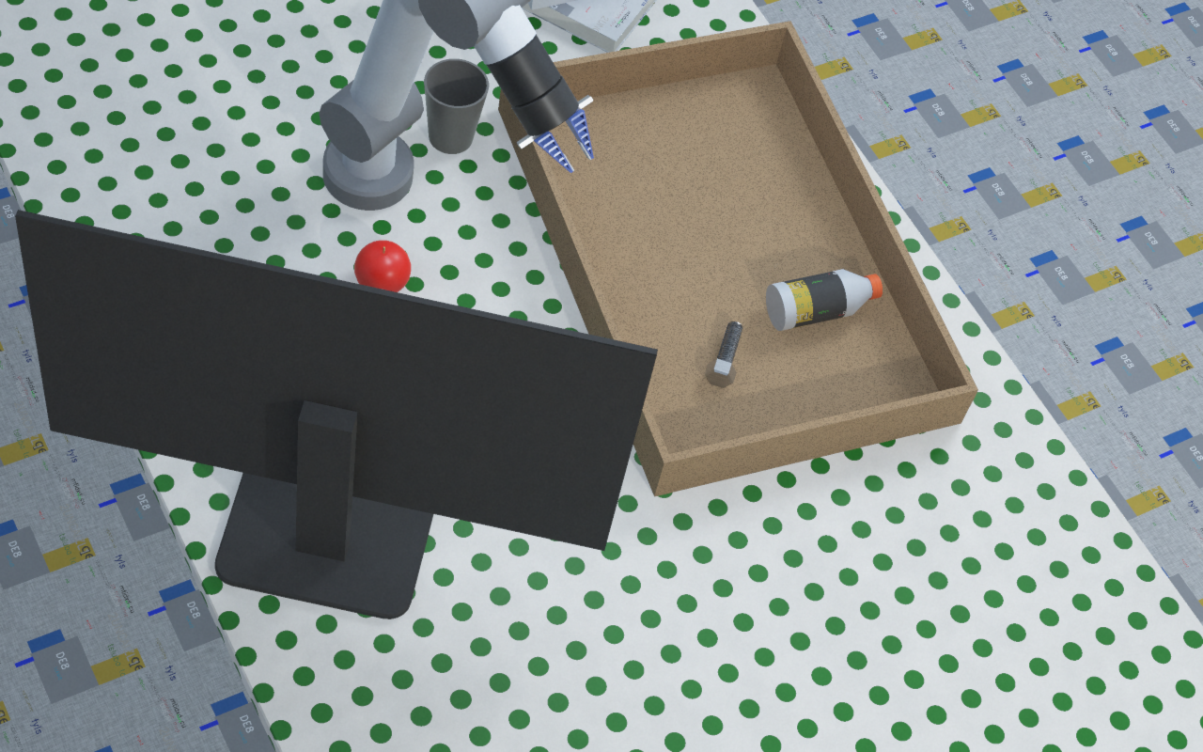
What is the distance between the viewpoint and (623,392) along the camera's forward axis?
6.643 ft

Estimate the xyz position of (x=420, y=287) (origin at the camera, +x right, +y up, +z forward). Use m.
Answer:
(-0.220, 0.108, 2.572)

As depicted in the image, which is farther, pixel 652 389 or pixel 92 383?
pixel 652 389

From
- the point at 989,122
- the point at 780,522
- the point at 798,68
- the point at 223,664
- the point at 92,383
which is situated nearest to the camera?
the point at 92,383

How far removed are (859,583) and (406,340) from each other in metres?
0.684

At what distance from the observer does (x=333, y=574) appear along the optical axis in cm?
233.0

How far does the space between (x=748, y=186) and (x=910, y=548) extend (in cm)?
54.4

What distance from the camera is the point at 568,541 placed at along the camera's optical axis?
227.4 centimetres

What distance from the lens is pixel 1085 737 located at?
2.349 metres

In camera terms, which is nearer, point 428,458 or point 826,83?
point 428,458

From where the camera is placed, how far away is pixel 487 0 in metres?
2.212

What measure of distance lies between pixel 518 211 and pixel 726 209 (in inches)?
10.53

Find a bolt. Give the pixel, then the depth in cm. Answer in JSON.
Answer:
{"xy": [723, 364], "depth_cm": 252.4}

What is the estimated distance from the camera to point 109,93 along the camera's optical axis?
2.676 metres

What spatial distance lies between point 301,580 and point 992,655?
2.559 feet

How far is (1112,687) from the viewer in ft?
7.835

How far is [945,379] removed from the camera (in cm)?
255.8

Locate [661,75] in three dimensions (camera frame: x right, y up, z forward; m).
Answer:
(0.078, 0.395, 2.783)

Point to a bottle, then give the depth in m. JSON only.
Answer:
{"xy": [820, 298], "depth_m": 2.569}
